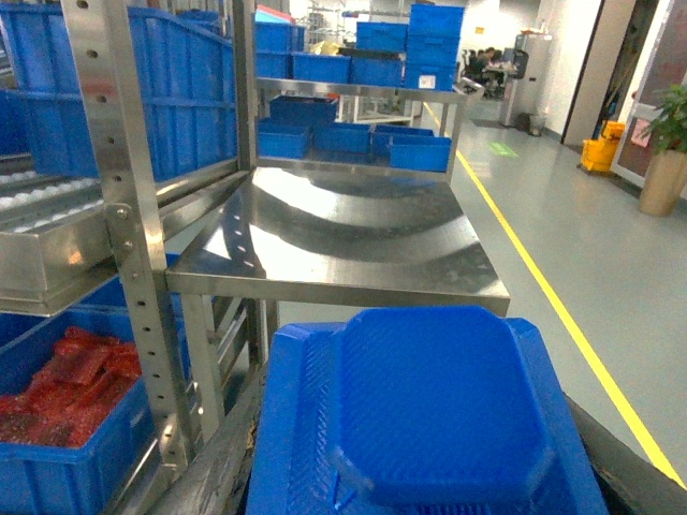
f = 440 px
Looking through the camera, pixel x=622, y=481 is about 0.063 meters away.
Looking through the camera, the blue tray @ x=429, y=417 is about 0.063 meters away.
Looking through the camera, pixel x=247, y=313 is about 1.457 meters away.
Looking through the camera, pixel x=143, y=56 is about 0.842 meters away.
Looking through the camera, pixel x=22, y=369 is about 0.968 meters away.
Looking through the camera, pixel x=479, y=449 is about 0.061 meters away.
